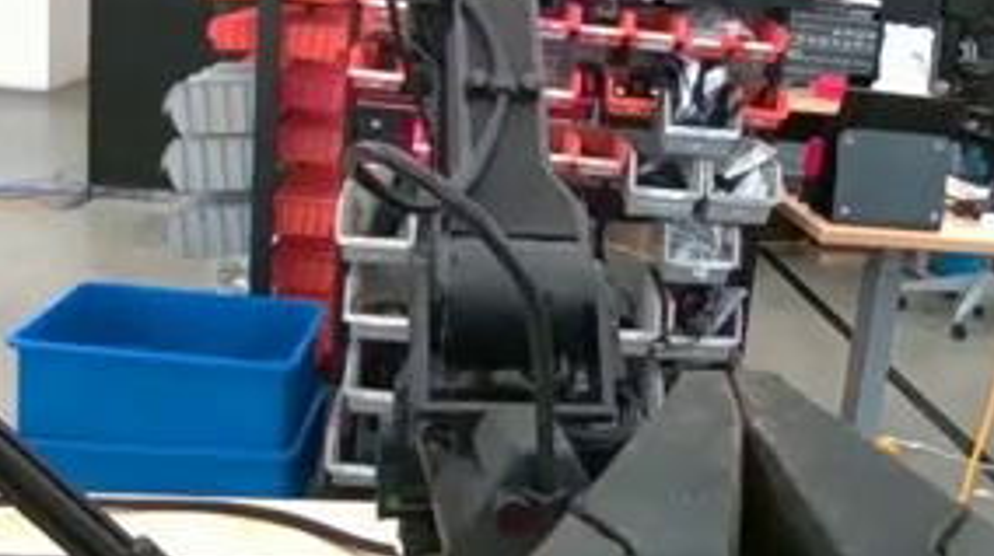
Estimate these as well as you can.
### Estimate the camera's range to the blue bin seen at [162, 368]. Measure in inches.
83.3 in

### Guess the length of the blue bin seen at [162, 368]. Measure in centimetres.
54.9 cm

